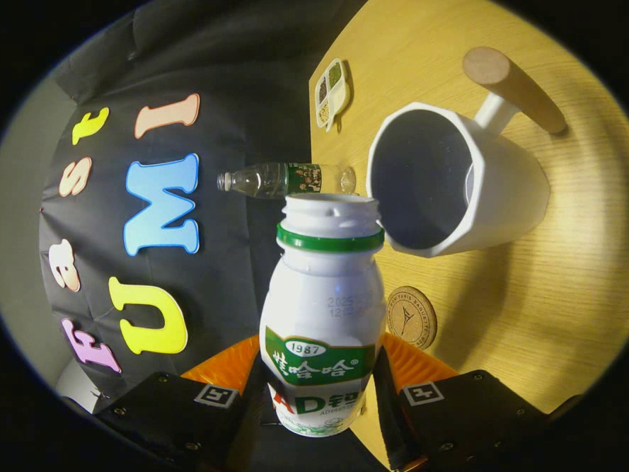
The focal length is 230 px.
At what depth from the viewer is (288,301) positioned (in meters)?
0.087

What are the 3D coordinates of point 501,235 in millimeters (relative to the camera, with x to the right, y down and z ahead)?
(97, -1, 92)

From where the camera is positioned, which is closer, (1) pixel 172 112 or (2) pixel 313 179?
(2) pixel 313 179

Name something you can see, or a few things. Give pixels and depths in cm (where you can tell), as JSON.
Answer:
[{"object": "round cork coaster", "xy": [412, 317], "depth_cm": 23.8}, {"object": "white cup", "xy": [456, 181]}, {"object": "small divided dish", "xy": [330, 91], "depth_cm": 39.4}, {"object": "clear plastic water bottle", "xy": [282, 179]}, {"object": "white juice bottle", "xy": [324, 309], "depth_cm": 8.2}, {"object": "wooden table", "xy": [572, 289]}]

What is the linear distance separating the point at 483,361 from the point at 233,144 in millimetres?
797

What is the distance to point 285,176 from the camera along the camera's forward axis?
31.3 cm

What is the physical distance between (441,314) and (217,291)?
602mm

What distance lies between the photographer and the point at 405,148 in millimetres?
122

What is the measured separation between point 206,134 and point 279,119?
244mm

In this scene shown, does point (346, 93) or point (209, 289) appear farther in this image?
point (209, 289)

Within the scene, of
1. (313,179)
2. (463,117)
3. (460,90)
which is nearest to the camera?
(463,117)

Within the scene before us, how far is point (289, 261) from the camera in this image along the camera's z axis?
0.090 meters

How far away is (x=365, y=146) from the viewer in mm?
324

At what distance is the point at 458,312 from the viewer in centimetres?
18.3

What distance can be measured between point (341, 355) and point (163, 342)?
791 millimetres

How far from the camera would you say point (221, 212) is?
63.5 centimetres

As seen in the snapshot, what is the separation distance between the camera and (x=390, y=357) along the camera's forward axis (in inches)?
3.99

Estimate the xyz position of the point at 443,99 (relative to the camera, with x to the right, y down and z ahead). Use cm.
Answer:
(12.9, -16.1, 16.8)
